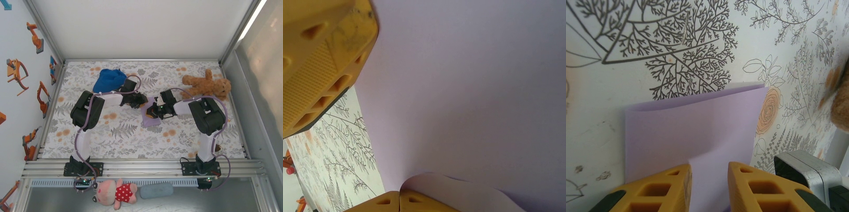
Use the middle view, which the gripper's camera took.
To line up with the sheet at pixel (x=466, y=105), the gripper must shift right.
